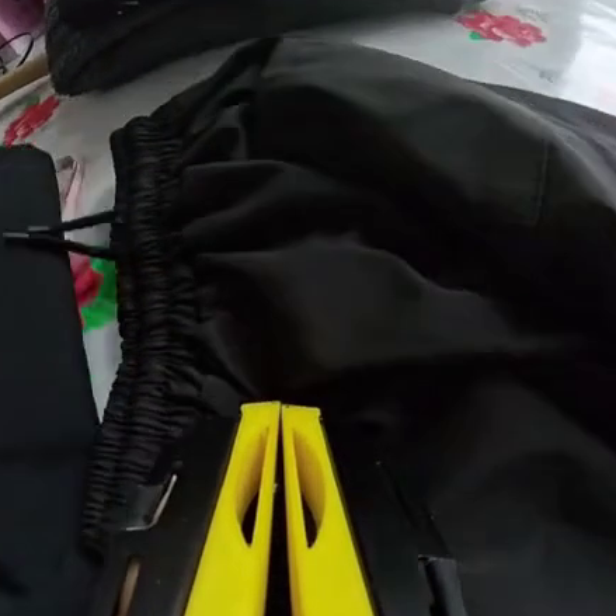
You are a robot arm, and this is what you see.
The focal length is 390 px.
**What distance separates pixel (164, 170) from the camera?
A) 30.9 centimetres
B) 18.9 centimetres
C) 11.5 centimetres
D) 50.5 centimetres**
B

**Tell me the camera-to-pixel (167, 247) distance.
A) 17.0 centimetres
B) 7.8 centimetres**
A

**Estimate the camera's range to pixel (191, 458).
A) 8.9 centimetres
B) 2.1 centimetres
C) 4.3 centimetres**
A

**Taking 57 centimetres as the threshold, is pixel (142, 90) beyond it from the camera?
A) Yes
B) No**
B

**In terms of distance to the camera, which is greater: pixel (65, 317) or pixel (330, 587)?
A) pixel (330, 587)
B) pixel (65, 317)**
B

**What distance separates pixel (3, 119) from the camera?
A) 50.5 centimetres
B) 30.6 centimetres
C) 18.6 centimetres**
B

